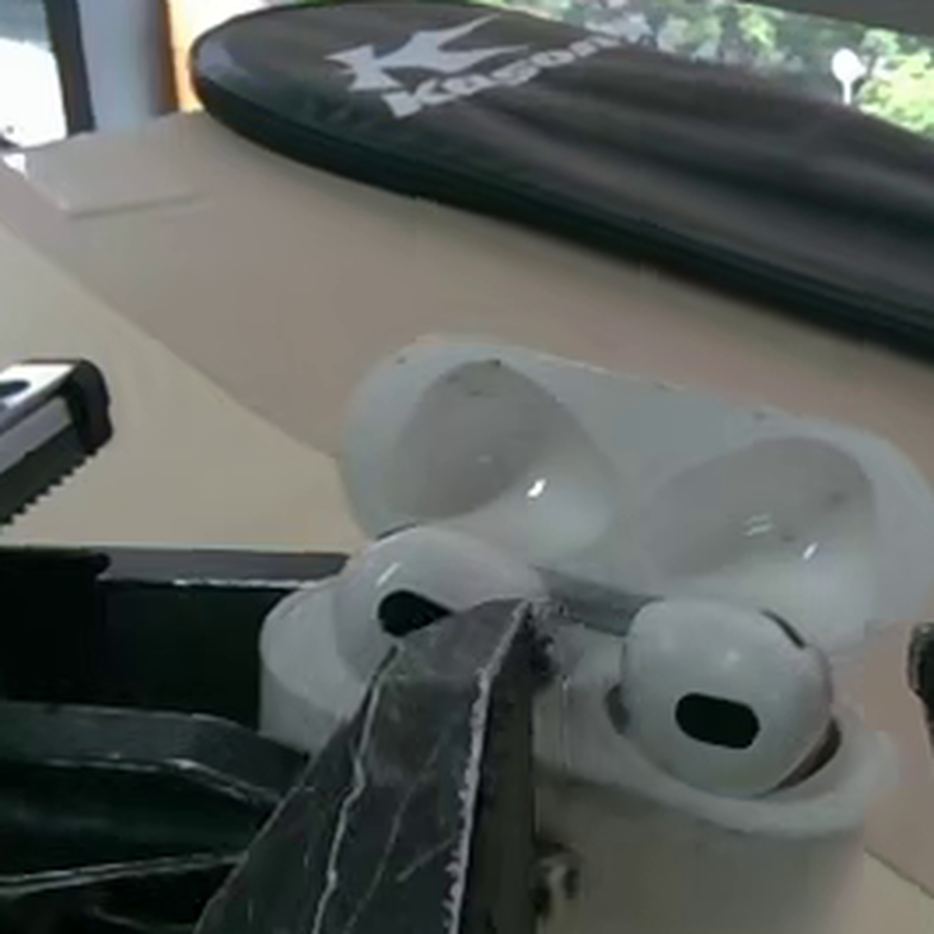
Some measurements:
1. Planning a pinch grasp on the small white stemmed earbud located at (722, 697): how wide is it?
About 1.8 centimeters.
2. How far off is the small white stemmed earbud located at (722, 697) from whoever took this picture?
Depth: 11.5 centimeters.
